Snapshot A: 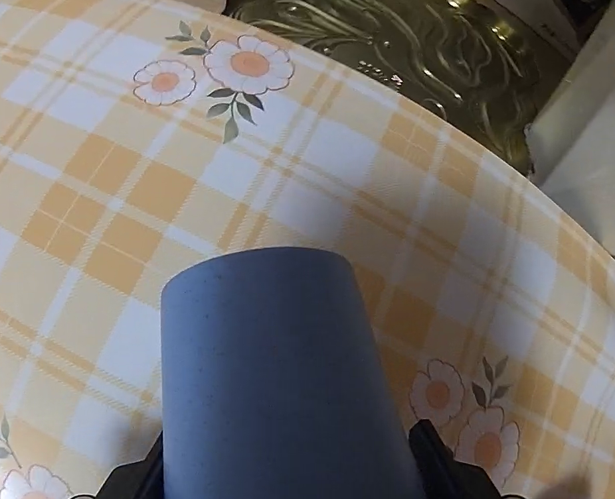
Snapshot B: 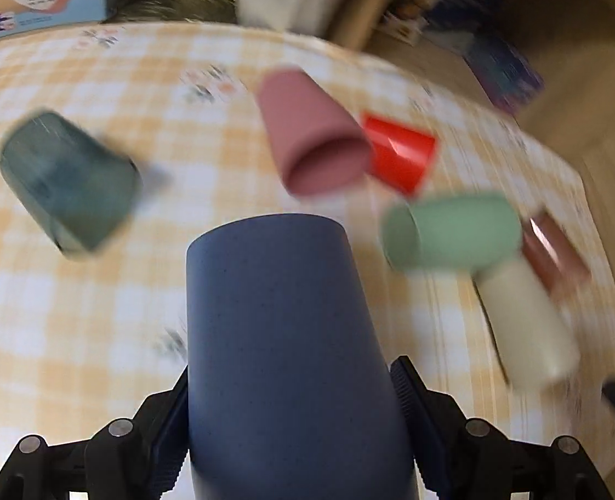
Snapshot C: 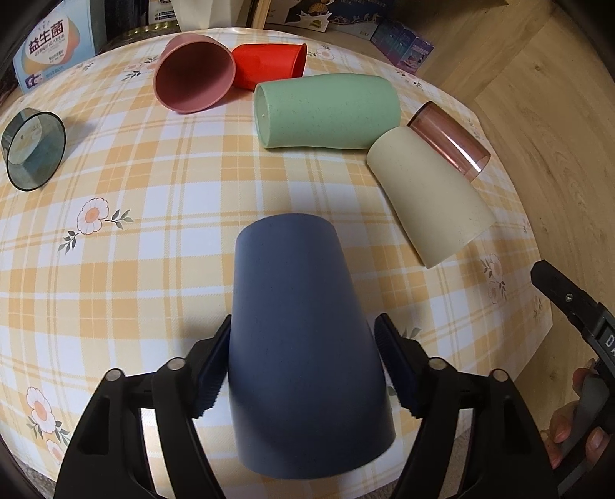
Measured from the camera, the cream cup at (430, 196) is 5.6 inches away.
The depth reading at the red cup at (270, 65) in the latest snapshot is 6.3 inches.
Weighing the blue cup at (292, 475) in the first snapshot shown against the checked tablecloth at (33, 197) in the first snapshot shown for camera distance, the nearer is the blue cup.
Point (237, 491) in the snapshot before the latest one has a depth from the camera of 2.5 inches.
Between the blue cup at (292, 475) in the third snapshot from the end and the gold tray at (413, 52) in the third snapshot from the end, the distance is 10.3 inches.
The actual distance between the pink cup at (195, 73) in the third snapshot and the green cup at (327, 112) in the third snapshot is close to 6.0 inches.
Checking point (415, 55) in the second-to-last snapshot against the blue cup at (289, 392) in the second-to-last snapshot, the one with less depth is the blue cup at (289, 392) in the second-to-last snapshot.
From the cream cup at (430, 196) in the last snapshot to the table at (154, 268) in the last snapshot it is 7.4 inches.
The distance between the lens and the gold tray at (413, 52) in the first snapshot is 9.7 inches.
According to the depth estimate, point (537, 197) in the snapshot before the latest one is 16.6 inches from the camera.
